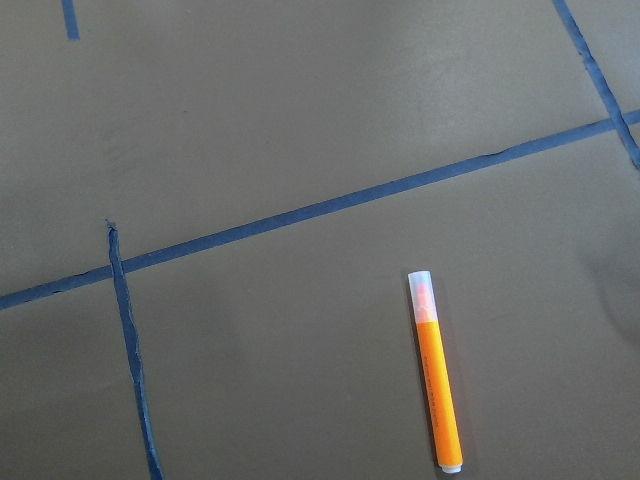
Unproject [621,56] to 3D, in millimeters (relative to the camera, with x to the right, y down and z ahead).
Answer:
(241, -149, 371)

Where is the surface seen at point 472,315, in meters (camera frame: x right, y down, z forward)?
(0.108, 0.052, 0.332)

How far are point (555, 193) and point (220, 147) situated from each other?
0.850 feet

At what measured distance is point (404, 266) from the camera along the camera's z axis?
1.122ft

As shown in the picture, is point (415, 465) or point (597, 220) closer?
point (415, 465)

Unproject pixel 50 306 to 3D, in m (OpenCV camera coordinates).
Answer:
(-0.202, 0.048, 0.347)

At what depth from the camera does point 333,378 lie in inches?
12.87

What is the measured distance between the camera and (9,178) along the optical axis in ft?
1.218

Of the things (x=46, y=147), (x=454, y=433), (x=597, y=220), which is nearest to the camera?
(x=454, y=433)

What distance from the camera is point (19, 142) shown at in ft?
1.239

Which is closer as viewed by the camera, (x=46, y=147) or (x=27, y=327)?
(x=27, y=327)

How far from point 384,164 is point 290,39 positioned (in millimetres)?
134

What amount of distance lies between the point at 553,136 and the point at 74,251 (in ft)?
1.241

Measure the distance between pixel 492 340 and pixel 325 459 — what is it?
0.465ft

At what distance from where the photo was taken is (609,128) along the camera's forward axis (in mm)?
358

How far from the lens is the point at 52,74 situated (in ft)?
1.279

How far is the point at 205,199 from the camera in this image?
36.0cm

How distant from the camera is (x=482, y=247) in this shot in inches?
13.47

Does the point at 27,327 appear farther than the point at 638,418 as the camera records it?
Yes

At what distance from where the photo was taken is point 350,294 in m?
0.339

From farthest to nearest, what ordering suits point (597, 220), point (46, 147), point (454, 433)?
point (46, 147) > point (597, 220) > point (454, 433)

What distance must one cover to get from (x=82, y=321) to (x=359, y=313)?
20.4cm

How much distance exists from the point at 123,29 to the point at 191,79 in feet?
0.260
